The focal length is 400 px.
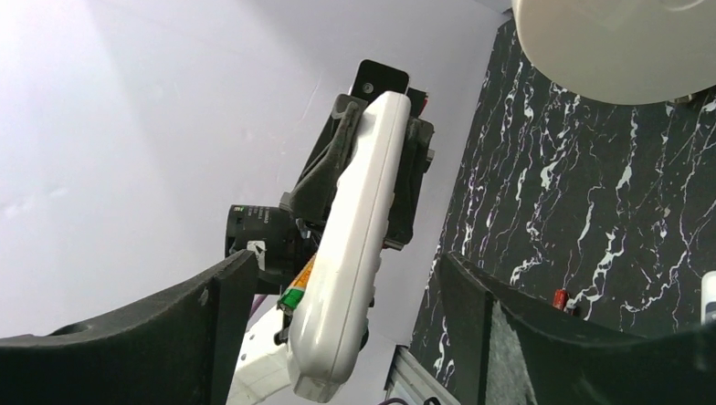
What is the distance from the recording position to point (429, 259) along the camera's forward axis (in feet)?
2.67

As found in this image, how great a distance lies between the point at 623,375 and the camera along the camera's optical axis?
0.05m

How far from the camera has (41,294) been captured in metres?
0.64

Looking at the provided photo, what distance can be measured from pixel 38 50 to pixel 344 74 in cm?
49.2

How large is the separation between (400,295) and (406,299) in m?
0.02

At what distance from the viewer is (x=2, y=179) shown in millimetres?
622

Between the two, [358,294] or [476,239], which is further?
[476,239]

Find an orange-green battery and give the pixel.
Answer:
[299,282]

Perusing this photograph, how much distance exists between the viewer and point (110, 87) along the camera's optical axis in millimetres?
659

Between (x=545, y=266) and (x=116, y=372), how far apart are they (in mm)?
531

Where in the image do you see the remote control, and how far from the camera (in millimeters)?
(355, 213), 137 millimeters

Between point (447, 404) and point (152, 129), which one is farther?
point (152, 129)

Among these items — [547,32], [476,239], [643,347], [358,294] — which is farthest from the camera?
[476,239]

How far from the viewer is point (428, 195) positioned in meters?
0.81

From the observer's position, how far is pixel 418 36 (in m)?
0.80

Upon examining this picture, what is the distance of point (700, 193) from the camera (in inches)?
14.16

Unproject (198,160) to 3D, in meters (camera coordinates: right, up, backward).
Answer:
(-0.277, 0.074, -0.697)

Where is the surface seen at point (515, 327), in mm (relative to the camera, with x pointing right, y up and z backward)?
(31, -25, -76)

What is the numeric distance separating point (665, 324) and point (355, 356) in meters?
0.38
